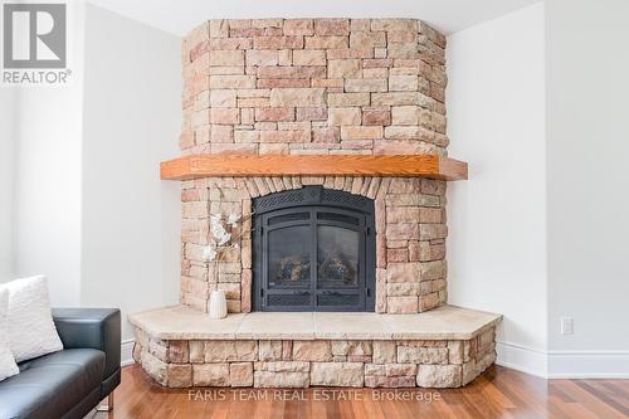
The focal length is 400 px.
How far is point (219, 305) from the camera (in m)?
3.072
